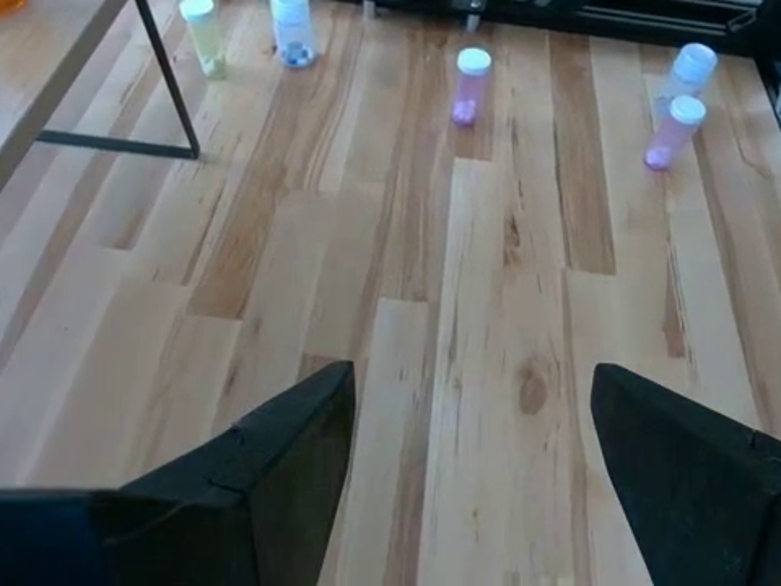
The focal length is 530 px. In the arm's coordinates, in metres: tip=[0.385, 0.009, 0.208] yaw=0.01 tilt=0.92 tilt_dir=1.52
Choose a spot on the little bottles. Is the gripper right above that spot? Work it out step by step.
Little bottles: pixel (469, 85)
Where the gripper would land: (422, 542)
Error right in the image ≈ 0.031 m
Error up in the image ≈ 0.337 m
Image right, in the arm's axes = (cos(yaw), sin(yaw)) = (cos(0.01), sin(0.01)) = (1.000, 0.010)
Image up, in the arm's axes = (-sin(yaw), cos(yaw)) = (-0.010, 1.000)
Move = error right × image right + error up × image up = 0.031 × (1.000, 0.010) + 0.337 × (-0.010, 1.000) = (0.028, 0.337) m
Target = tip + move = (0.385, 0.009) + (0.028, 0.337) = (0.413, 0.346) m
Distance to move = √(0.028² + 0.337²) = 0.338 m
Lined up (within 0.02 m)? 0.338 ≥ 0.02, so no
